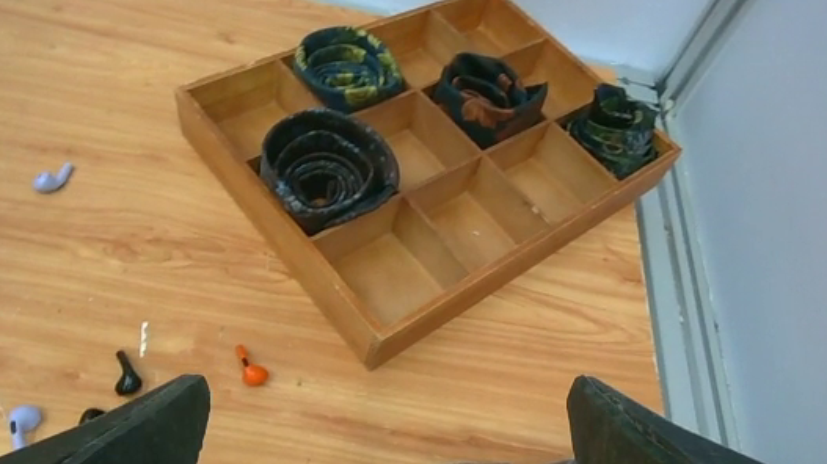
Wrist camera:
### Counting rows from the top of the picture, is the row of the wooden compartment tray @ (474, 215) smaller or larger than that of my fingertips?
smaller

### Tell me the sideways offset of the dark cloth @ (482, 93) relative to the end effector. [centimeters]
right by 6.7 cm

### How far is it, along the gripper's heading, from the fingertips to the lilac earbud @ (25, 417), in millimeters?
~102 mm

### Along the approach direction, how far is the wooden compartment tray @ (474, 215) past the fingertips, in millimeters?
~314 mm

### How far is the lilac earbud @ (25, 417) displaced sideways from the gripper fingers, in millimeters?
left by 222 mm

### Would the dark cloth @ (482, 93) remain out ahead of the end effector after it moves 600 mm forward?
no

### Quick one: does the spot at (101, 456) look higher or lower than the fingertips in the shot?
lower

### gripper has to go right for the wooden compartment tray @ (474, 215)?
yes

